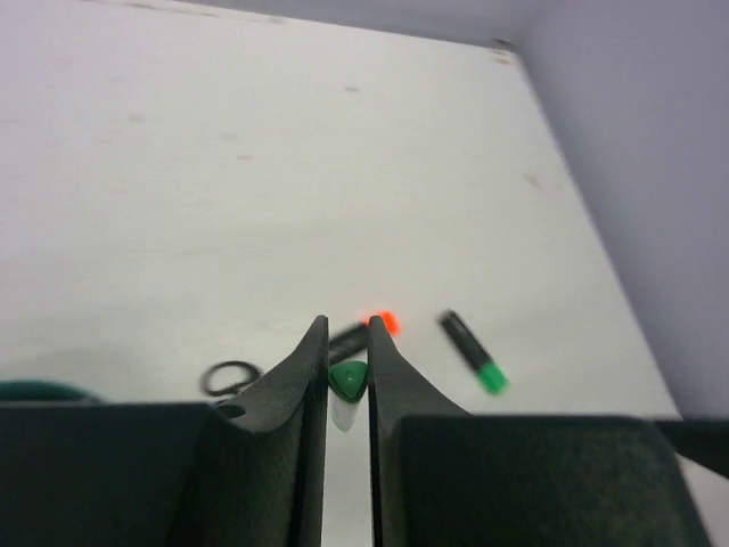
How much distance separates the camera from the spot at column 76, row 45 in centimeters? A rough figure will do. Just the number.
43
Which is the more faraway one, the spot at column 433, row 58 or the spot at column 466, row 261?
spot at column 433, row 58
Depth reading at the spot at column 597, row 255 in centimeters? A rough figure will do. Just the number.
65
